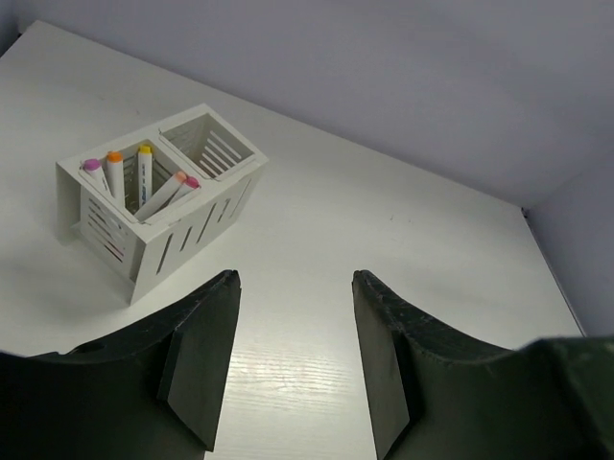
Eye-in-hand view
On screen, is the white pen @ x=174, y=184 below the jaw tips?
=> No
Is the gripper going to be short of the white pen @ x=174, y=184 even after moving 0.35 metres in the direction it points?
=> No
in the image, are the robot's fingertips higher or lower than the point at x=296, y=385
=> Higher
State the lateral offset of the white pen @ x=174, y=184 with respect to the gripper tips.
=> Left 12.9 centimetres
